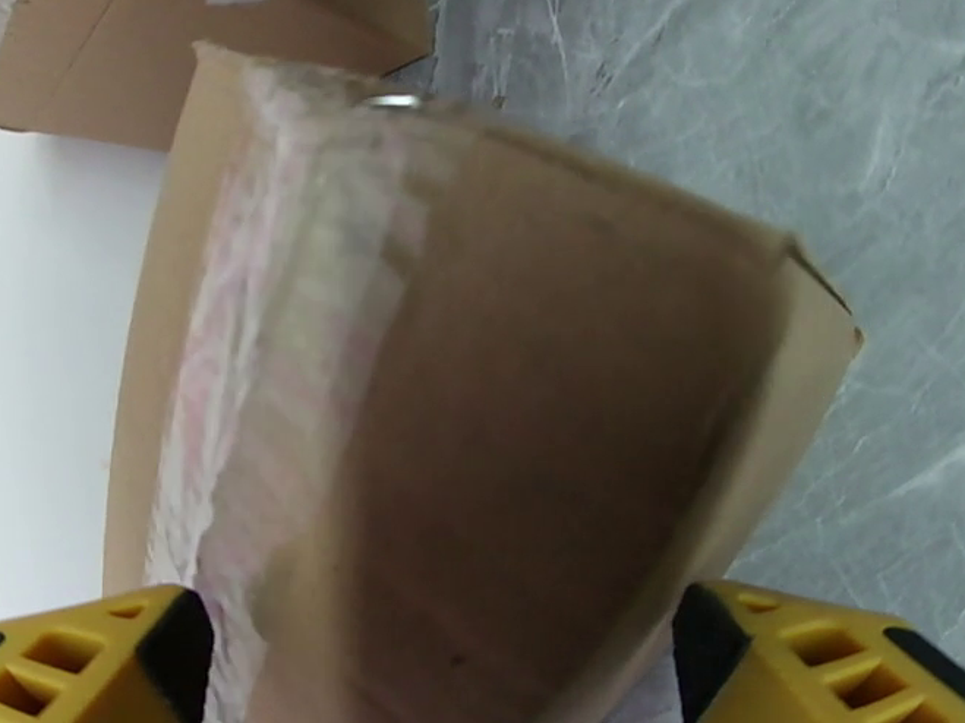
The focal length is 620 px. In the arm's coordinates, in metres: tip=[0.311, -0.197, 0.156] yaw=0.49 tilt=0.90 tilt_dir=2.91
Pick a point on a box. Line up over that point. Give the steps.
Box: pixel (76, 46)
Where the gripper would land: (735, 475)
Error right in the image: about -0.231 m
Error up in the image: about 0.194 m
Image right, in the arm's axes = (cos(yaw), sin(yaw)) = (cos(0.49), sin(0.49)) = (0.882, 0.471)
Image up, in the arm's axes = (-sin(yaw), cos(yaw)) = (-0.471, 0.882)
Move = error right * image right + error up * image up = -0.231 * (0.882, 0.471) + 0.194 * (-0.471, 0.882) = (-0.295, 0.062) m
Goal = tip + move = (0.311, -0.197) + (-0.295, 0.062) = (0.016, -0.135) m
Length of the move = sqrt((-0.295)^2 + 0.062^2) = 0.301 m
Already lined up (within 0.02 m)? 0.301 >= 0.02, so no
